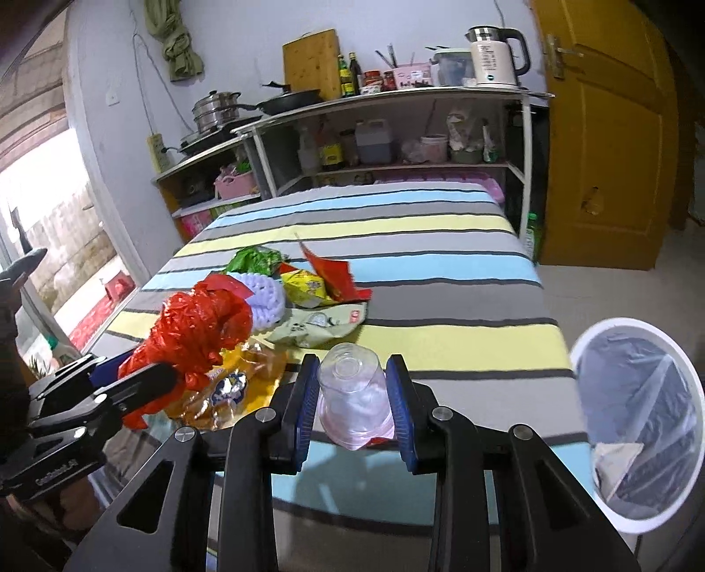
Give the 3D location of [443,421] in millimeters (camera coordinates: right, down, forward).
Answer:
(28, 38, 73)

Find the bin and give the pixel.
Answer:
(639,418)

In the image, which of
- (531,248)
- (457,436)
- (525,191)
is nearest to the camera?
(457,436)

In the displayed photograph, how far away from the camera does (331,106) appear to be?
2.611 ft

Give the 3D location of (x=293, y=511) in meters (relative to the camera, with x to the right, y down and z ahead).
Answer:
(-0.033, 0.123, 0.116)

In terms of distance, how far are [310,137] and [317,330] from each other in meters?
1.21

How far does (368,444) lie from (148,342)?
13.3 cm

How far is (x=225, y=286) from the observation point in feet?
0.49

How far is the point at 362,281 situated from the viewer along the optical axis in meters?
0.27

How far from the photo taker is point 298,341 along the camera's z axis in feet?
0.70

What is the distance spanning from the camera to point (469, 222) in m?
0.32

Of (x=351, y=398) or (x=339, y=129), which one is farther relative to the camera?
(x=339, y=129)

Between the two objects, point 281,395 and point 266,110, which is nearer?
point 281,395

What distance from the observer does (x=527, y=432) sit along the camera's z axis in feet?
0.20

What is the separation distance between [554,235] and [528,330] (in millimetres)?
1028

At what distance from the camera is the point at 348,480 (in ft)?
0.42

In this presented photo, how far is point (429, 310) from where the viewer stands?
8.70 inches

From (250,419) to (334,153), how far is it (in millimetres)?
1289

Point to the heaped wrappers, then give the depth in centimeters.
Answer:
(307, 308), 25.1 centimeters
